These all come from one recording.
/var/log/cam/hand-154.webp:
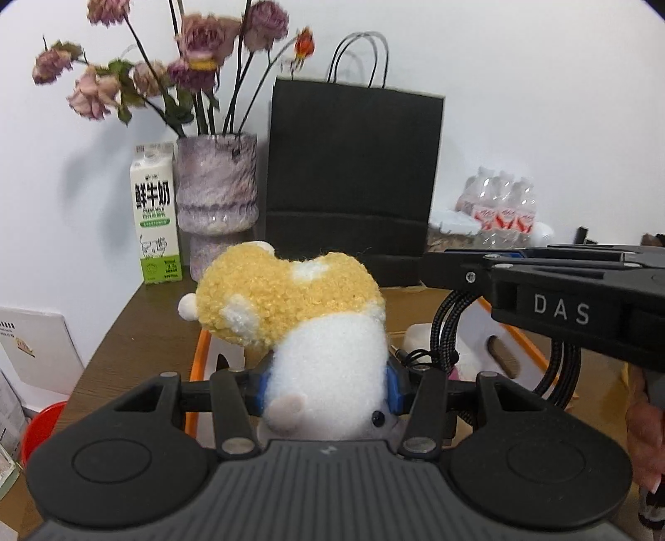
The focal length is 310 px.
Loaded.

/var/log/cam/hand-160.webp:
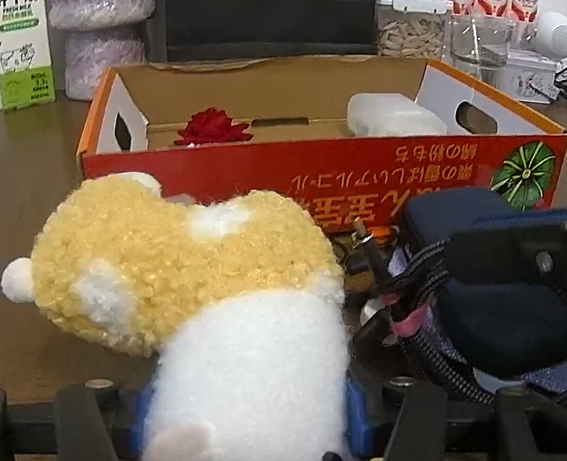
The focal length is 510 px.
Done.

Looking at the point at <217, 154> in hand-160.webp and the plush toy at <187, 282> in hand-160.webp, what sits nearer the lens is the plush toy at <187, 282> in hand-160.webp.
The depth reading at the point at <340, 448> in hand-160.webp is 103mm.
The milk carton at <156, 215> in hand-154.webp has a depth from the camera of 441mm.
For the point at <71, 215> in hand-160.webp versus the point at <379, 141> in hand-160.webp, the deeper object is the point at <379, 141> in hand-160.webp.
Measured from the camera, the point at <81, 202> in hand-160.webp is 152mm away.
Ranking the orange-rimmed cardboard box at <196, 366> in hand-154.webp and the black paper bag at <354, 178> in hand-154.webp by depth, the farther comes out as the black paper bag.
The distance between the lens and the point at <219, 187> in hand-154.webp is 411mm.
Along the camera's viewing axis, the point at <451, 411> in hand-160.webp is 99mm out.
